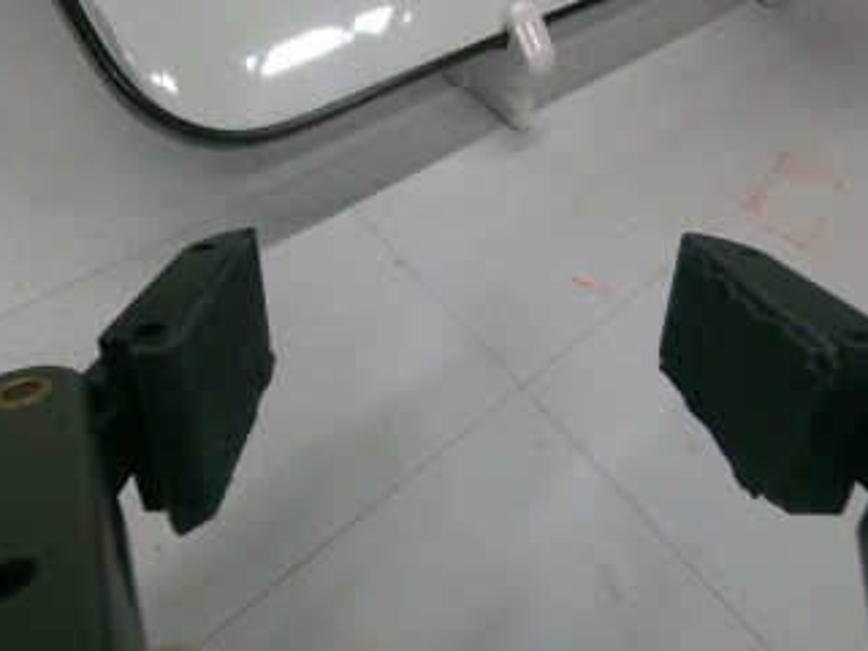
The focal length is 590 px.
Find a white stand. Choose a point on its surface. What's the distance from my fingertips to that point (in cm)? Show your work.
Where the fingertips would meet: at (457, 300), depth ≈ 10.8 cm
White stand: at (492, 74), depth ≈ 19.7 cm
Forward = object depth - fingertip depth = 19.7 - 10.8 = 8.9 cm
Right of the fingertips ≈ 1.6 cm
Down from the fingertips ≈ -8.0 cm
Straight-line distance = √(forward² + right² + down²) = √(8.9² + 1.6² + (-8.0)²) = 12.1 cm
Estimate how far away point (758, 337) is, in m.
0.083
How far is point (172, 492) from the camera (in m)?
0.078
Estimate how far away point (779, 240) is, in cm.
19.7
